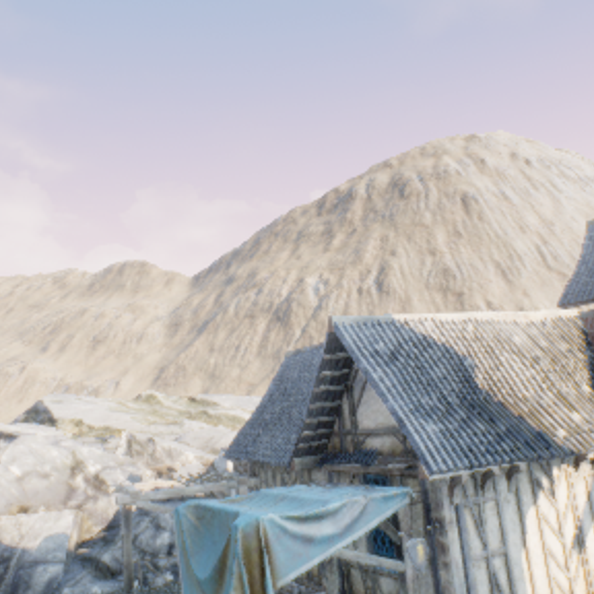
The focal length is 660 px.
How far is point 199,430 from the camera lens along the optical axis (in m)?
31.4

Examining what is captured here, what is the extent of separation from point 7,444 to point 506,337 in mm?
17931

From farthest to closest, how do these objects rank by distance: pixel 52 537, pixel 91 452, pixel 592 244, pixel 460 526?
pixel 91 452, pixel 592 244, pixel 52 537, pixel 460 526

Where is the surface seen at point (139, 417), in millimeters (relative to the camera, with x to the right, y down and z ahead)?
(-8247, 6166, 35176)

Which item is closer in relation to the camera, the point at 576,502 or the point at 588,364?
the point at 576,502

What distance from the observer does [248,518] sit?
10760 millimetres

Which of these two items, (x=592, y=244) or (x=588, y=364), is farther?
(x=592, y=244)

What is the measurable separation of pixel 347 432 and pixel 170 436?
66.6 feet

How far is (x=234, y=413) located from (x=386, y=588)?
23.9 meters

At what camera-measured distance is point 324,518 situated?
11.3m

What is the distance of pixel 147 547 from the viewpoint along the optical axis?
842 inches

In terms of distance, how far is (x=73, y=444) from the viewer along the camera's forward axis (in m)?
25.5

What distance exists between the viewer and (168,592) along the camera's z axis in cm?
1828

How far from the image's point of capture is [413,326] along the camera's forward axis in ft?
48.5

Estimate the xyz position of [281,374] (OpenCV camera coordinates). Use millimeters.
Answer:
(-497, 2390, 21390)

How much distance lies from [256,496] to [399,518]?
302 centimetres

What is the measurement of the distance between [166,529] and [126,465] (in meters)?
4.99

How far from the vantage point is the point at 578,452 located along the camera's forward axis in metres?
13.1

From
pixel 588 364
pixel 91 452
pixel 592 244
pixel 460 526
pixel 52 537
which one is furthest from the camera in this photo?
pixel 91 452

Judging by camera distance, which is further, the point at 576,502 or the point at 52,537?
the point at 52,537

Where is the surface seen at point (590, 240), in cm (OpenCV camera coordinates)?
(1013, -202, 2273)

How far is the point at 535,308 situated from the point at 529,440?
6485 cm

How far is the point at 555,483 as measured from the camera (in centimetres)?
1335
